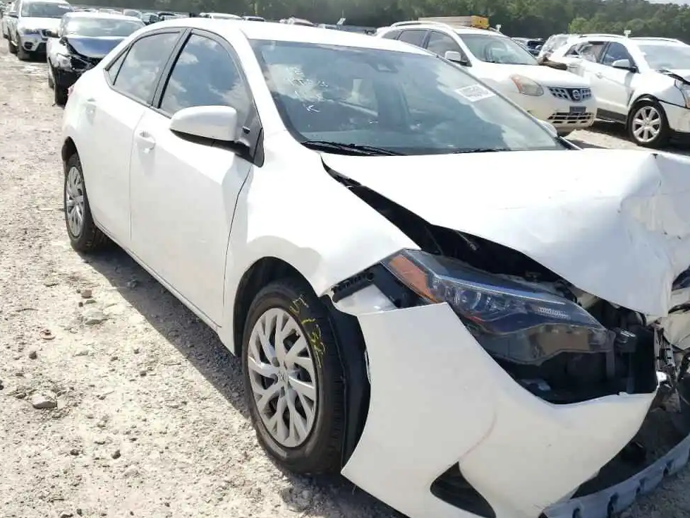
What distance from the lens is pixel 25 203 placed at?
20.2 feet

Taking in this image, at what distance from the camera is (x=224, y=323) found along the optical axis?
3.15m

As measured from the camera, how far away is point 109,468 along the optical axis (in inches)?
112

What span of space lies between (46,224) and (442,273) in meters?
4.41

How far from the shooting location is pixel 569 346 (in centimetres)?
213

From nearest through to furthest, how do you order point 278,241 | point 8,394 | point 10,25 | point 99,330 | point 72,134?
point 278,241 → point 8,394 → point 99,330 → point 72,134 → point 10,25

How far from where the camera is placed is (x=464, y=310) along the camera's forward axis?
2121mm

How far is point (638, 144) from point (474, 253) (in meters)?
10.6

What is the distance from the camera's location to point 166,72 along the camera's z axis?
3.94 m

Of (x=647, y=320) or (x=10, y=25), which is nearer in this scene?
(x=647, y=320)

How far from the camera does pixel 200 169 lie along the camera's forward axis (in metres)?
3.27

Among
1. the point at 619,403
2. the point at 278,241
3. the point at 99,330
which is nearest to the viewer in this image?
the point at 619,403

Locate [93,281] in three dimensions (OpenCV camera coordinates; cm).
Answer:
(-164, 14, 465)

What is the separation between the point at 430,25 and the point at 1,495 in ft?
35.9

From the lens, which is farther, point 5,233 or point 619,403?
point 5,233

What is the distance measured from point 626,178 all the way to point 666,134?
9.77 metres

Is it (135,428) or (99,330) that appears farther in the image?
(99,330)

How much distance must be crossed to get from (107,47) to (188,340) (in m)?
9.77

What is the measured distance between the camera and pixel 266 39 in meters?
3.52

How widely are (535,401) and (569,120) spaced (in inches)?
375

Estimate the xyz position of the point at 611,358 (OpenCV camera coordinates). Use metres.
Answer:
(0.80, 0.30, 2.21)

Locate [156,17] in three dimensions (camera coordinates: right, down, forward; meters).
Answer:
(-7.98, -10.22, 30.06)

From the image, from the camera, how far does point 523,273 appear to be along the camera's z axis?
2.28 metres
